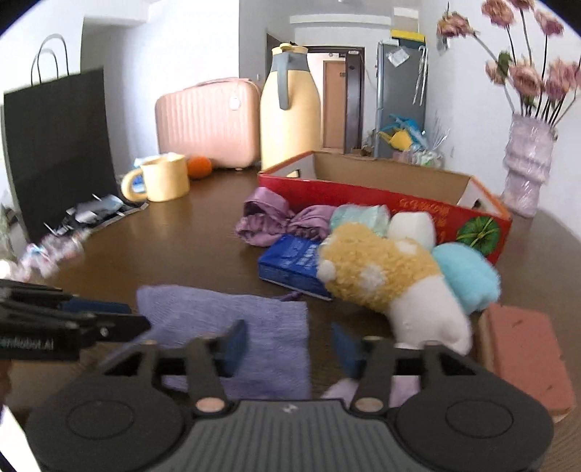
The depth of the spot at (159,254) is 31.3 cm.
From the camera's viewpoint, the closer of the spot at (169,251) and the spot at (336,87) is the spot at (169,251).
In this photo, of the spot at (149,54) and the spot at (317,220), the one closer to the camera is the spot at (317,220).
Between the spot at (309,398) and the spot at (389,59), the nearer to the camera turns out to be the spot at (309,398).
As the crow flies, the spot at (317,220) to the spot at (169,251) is 18.7 cm.
